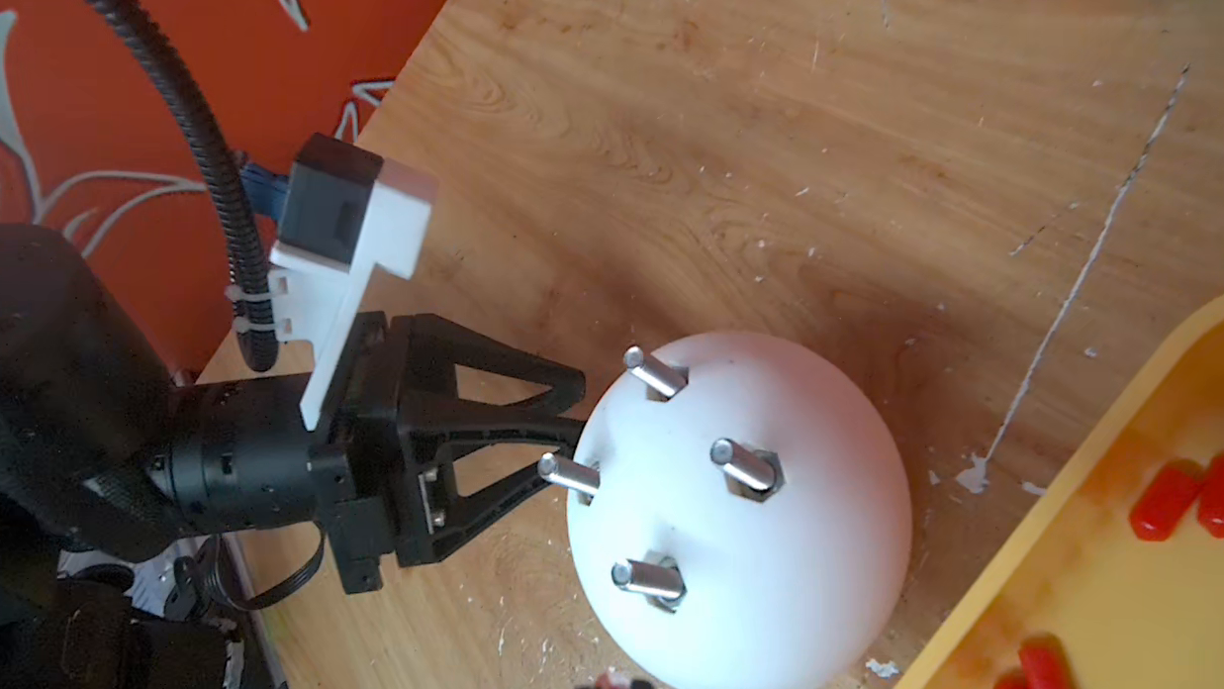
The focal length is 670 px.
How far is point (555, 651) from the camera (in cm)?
33.1
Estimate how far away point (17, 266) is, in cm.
20.5
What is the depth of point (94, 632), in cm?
36.3
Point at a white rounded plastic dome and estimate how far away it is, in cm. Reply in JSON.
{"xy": [790, 564], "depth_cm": 18.5}
